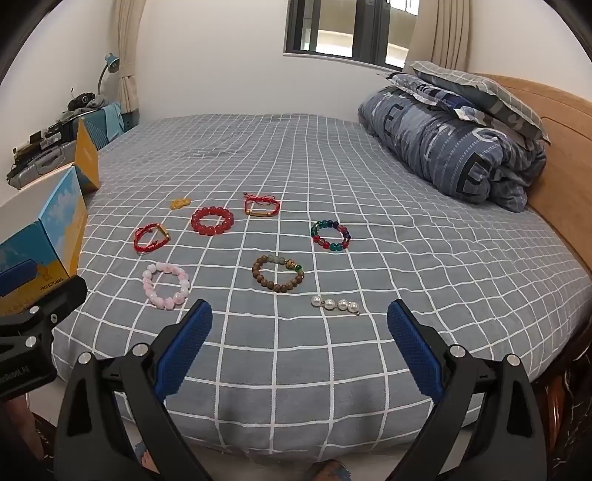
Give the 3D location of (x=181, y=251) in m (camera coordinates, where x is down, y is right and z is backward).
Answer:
(0.013, -0.166, -0.282)

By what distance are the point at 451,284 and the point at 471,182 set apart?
0.373m

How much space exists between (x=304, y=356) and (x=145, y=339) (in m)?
0.154

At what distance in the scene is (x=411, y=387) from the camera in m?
0.157

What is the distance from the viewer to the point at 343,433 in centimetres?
13.0

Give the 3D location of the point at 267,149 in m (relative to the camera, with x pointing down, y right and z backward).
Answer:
(-0.329, -0.126, -0.768)

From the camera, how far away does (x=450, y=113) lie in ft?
1.740

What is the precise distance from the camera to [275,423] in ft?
0.442

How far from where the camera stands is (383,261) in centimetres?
30.5

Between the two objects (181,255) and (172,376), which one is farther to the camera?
(181,255)

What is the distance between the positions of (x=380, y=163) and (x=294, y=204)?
1.644 ft

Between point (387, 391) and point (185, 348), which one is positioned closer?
point (185, 348)

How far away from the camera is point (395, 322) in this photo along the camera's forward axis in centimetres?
9.9

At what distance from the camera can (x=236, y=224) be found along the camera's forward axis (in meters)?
0.347

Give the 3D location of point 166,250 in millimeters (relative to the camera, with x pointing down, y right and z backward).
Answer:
(13, -191, -280)

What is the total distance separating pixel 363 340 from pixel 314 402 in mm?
77

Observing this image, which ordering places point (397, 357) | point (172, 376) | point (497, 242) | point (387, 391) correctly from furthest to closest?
point (497, 242) > point (397, 357) > point (387, 391) > point (172, 376)

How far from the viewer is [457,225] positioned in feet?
1.293

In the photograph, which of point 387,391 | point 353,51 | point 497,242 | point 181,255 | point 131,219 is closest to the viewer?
point 387,391

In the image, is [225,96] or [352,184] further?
[225,96]

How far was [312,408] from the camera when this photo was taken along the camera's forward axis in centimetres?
14.7

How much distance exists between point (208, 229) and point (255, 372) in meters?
0.221
